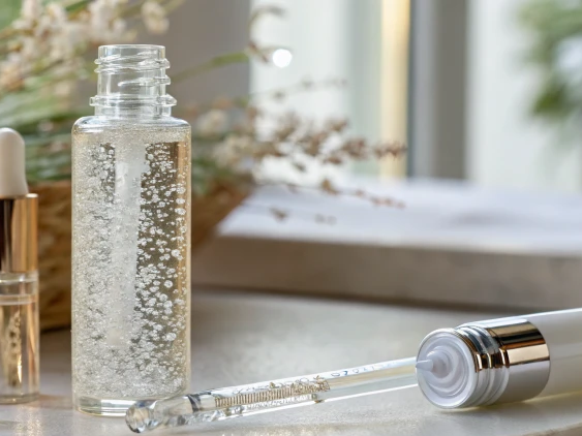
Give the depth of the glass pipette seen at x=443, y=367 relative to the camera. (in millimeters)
423mm.

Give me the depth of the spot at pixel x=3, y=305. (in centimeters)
43.6cm.

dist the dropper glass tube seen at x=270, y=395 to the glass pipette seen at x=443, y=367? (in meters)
0.050m.

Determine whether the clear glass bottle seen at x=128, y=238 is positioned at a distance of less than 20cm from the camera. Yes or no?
No.

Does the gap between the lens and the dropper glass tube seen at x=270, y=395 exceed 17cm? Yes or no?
Yes.

